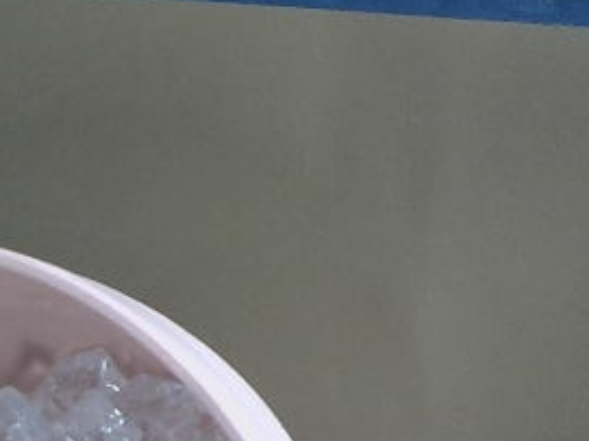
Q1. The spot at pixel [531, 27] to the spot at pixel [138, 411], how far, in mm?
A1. About 153 mm.

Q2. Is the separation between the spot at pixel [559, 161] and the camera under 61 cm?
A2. Yes.

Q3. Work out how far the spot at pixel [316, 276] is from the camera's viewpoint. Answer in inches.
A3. Looks like 11.9 in.

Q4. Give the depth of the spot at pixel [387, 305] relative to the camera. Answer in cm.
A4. I'd estimate 29.4 cm.

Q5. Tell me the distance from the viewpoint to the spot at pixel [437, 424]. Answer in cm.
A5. It's 28.9 cm away.

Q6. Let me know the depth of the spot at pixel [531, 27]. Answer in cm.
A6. 28.3 cm.

